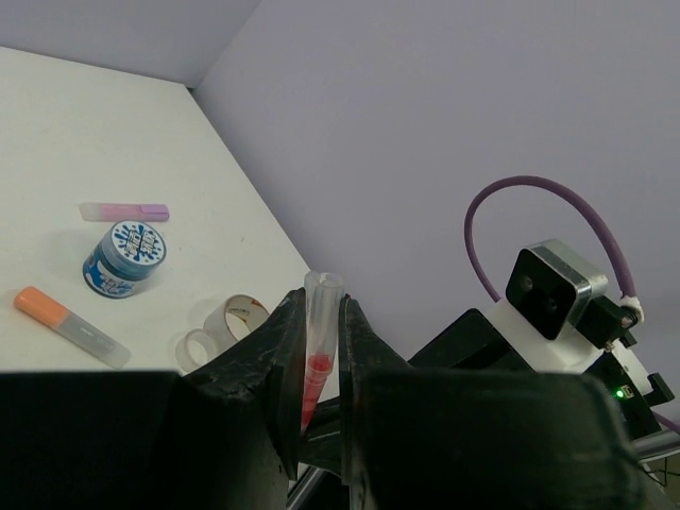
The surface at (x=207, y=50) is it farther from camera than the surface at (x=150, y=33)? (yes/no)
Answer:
Yes.
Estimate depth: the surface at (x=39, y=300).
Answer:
About 39.8 cm.
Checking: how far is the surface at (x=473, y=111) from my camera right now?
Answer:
About 66.6 cm.
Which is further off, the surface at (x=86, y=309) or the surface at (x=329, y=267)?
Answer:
The surface at (x=329, y=267).
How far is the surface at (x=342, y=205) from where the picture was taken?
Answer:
About 79.6 cm.
